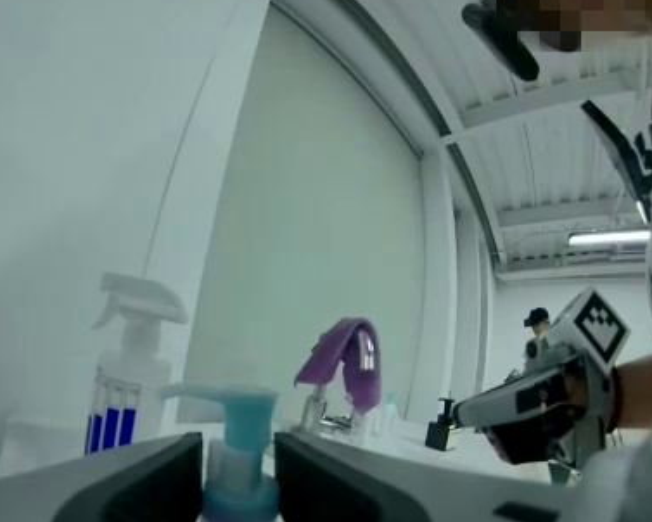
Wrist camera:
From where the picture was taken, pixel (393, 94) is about 167.1 cm away.
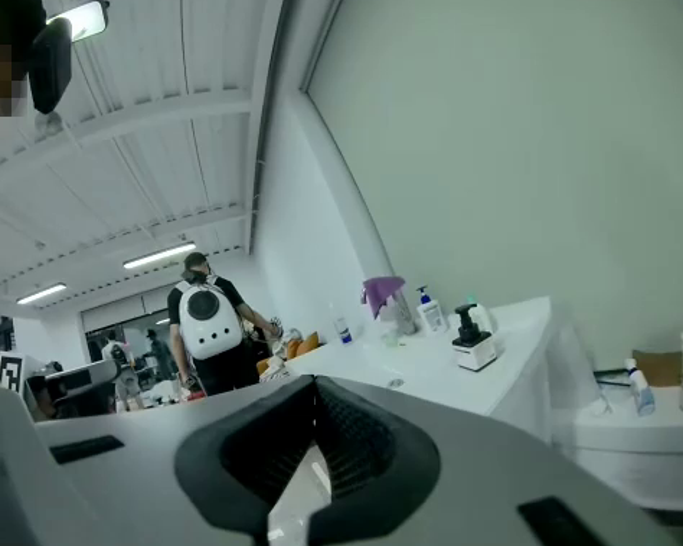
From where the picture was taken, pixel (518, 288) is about 68.5 cm away.
